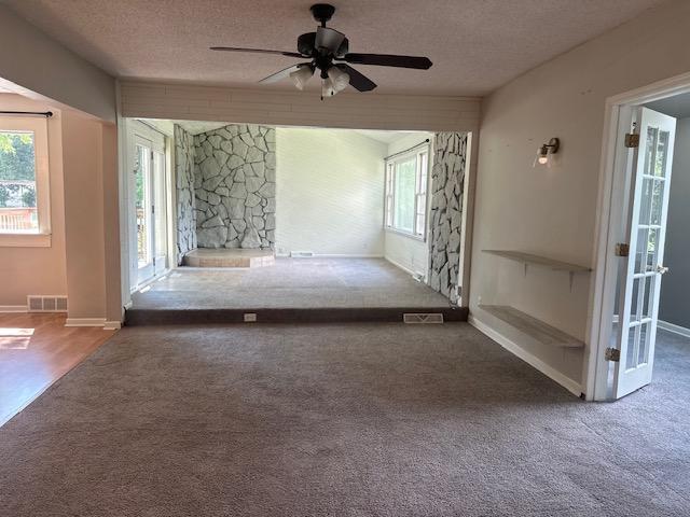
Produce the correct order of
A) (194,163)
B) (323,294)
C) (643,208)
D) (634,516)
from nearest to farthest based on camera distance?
(634,516), (643,208), (323,294), (194,163)

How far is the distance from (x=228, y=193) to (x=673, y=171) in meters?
6.93

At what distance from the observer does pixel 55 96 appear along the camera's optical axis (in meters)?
3.44

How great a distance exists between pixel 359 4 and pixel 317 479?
257 cm

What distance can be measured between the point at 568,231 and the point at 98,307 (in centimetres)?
445

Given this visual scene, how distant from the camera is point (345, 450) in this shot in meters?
2.54

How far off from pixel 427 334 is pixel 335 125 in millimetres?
2381

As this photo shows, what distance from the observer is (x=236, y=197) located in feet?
29.5

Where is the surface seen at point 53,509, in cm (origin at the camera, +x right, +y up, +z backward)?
(-124, -107, -202)

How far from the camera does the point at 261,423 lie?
2828 mm

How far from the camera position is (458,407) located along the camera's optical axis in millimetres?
3102

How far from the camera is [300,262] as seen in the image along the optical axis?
28.8 ft

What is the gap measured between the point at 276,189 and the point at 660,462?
7831 mm

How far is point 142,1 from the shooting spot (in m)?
2.74

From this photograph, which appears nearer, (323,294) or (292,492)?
(292,492)

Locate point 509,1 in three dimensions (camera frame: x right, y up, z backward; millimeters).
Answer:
(922, 1441, -2654)

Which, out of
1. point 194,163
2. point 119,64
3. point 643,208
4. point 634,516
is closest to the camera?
point 634,516

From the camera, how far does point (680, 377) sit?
12.1ft

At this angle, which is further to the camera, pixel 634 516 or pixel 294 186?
pixel 294 186

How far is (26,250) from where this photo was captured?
5.26m

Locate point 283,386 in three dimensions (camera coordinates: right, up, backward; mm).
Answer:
(-445, -917, -3398)

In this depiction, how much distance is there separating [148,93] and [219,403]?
128 inches

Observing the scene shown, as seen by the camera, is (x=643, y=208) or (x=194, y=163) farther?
(x=194, y=163)
